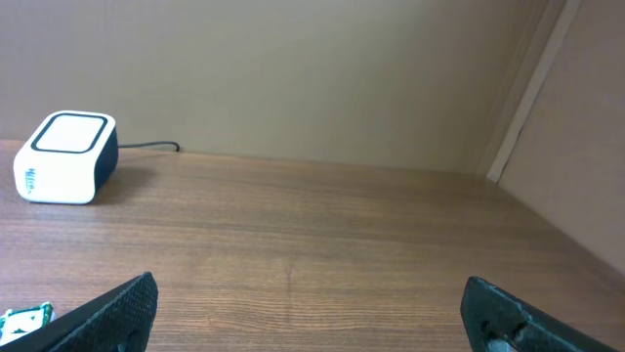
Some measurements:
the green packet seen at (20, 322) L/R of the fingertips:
left
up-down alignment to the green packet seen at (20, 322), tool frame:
down 127 mm
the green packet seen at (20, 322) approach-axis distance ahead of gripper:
95 mm
